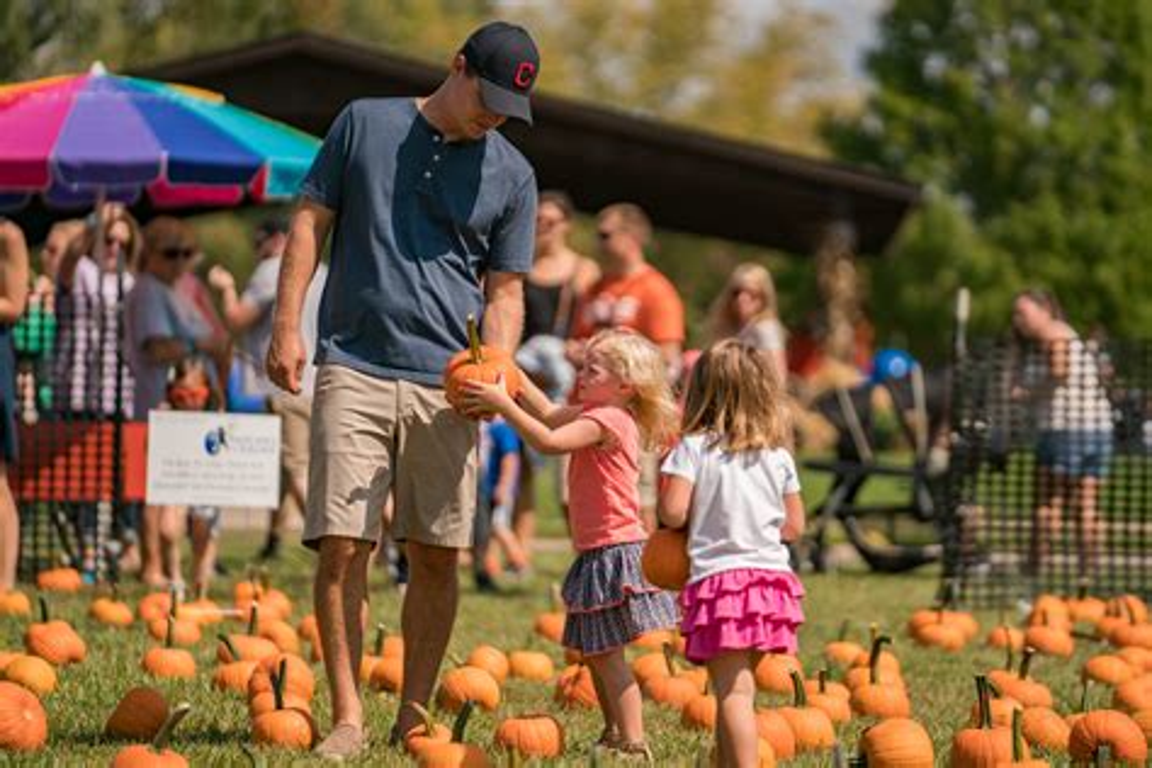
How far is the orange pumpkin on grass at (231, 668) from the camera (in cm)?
1317.4
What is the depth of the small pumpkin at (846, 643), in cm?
1548.0
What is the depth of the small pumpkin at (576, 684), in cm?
1328.3
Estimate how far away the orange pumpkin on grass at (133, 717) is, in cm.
1136.9
